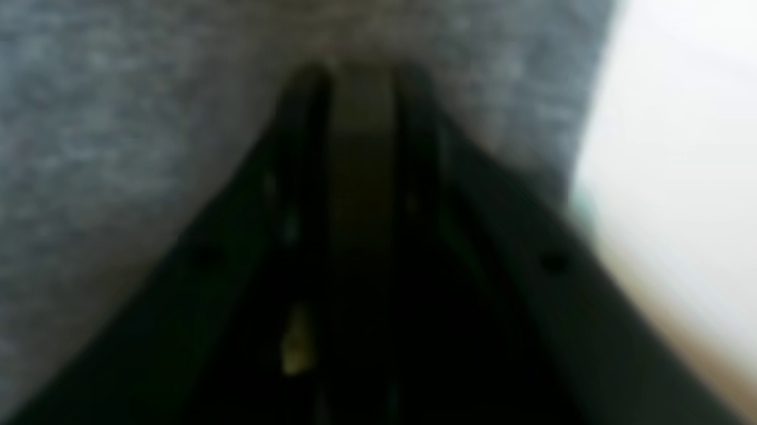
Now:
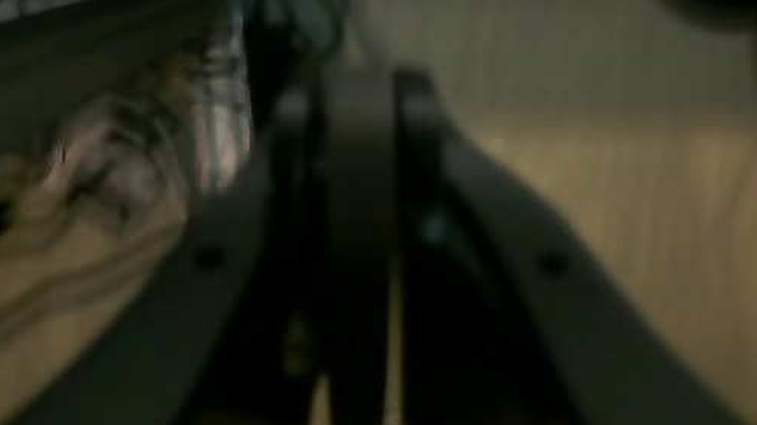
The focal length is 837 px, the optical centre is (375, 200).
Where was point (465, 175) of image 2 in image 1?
on the gripper
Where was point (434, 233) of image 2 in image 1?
on the gripper
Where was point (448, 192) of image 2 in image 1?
on the gripper
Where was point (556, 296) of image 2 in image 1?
on the gripper
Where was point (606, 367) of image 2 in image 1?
on the gripper
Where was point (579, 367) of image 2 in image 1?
on the gripper
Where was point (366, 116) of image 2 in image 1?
on the gripper
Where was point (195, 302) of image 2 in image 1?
on the gripper
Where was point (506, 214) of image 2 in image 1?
on the gripper
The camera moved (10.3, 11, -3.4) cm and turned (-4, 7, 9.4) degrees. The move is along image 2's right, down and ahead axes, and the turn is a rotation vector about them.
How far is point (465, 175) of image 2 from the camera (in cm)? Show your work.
Match in image 1: it moves with the camera, so can't triangulate
Depth ≈ 9.4 cm
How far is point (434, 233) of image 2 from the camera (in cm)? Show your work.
Match in image 1: it moves with the camera, so can't triangulate
Depth ≈ 9.2 cm
